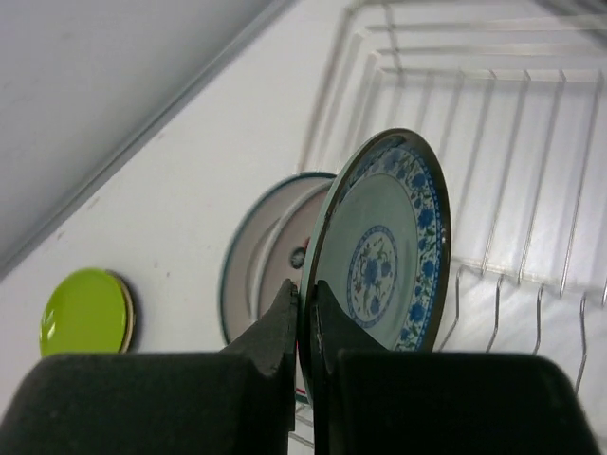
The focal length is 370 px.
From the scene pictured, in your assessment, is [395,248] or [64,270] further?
[64,270]

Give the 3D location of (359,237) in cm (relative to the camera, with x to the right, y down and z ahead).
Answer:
(2.6, 0.4, 18.6)

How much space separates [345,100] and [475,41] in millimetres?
152

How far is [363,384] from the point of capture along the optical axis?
3.3 centimetres

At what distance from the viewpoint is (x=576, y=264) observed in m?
0.317

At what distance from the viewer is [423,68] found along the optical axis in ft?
1.363

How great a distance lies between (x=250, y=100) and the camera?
0.498 meters

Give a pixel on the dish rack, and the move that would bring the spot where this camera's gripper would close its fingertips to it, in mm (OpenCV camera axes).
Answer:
[493, 142], offset (186, -110, 219)

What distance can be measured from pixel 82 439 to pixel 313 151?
42.8 cm

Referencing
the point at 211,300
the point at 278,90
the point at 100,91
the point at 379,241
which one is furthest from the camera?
the point at 100,91

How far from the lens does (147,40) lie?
0.518 m

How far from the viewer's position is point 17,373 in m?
0.533

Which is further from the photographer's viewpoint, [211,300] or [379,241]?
[211,300]

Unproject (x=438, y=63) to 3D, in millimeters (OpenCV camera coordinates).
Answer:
(145, -185, 410)

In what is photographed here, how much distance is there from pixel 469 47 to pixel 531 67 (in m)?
0.068

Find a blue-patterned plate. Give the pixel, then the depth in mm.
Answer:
(381, 254), 203 mm

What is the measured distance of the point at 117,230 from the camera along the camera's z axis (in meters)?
0.530

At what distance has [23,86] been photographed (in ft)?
1.590

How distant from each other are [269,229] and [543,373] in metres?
0.234
